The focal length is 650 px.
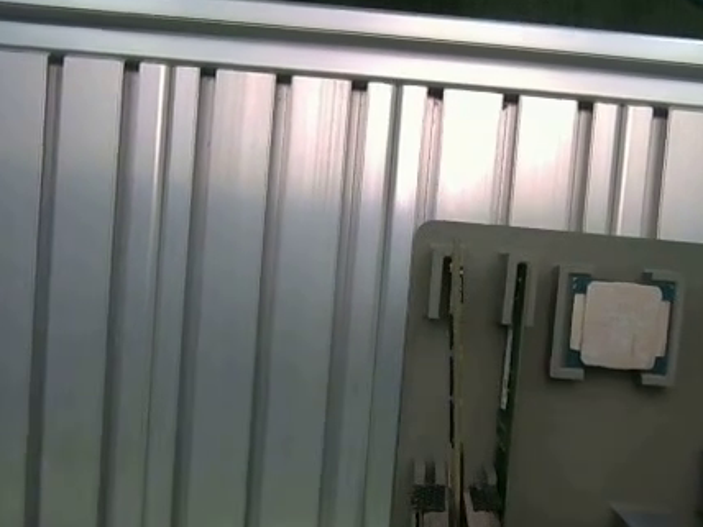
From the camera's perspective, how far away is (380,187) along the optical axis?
1.129 feet

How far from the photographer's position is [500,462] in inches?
12.45

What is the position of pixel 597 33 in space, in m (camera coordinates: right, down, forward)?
(0.129, -0.121, 0.338)

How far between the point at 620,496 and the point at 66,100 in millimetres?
357

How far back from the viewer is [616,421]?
0.320 m

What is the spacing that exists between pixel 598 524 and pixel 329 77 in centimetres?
27.5

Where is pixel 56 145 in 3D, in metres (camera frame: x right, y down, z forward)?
(-0.155, -0.062, 0.362)

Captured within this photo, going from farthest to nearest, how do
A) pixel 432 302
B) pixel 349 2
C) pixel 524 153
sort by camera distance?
1. pixel 349 2
2. pixel 524 153
3. pixel 432 302

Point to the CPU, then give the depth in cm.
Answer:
(621, 324), 30.9 cm

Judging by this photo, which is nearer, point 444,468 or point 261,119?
point 444,468

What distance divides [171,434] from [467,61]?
0.251 metres

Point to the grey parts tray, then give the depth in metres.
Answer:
[582, 468], 0.320 metres

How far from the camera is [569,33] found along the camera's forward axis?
338 millimetres

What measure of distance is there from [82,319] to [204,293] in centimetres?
6.6

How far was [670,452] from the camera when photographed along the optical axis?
12.48 inches

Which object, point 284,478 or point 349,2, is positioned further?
point 349,2

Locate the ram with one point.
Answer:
(505, 404)

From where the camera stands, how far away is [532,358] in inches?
12.77

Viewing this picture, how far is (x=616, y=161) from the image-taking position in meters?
0.335

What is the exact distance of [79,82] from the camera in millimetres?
359
